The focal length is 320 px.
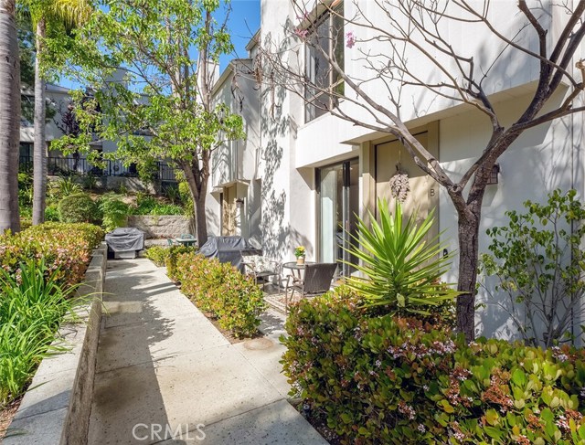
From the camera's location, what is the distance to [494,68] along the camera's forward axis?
3.92 meters

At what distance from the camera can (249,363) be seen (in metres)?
4.17

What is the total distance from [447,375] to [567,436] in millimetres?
591

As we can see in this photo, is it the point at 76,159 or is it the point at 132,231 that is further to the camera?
the point at 76,159

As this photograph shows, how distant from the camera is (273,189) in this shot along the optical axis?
947cm

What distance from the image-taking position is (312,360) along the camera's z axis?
3.01 metres

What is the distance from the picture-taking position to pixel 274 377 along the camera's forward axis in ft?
12.5

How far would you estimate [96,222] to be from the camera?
55.4 ft

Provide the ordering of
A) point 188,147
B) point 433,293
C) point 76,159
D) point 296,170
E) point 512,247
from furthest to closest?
point 76,159 → point 296,170 → point 188,147 → point 512,247 → point 433,293

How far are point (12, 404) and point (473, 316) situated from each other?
364 cm

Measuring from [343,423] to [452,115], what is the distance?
446 centimetres

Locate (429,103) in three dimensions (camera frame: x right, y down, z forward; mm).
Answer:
(1997, -1737, 4621)

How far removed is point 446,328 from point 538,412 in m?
1.63

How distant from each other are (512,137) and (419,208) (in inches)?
125

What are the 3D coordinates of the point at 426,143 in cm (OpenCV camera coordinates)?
(228, -135, 538)

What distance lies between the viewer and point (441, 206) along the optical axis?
16.4ft

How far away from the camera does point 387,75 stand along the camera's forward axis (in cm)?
503

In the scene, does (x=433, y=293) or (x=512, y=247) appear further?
(x=512, y=247)

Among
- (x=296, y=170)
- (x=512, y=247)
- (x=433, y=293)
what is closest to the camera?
(x=433, y=293)

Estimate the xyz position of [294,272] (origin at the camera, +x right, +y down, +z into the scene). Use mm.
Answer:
(62, 1360, 8555)

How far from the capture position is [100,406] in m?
3.27

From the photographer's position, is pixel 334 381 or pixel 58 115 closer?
pixel 334 381

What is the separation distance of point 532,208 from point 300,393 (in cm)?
326
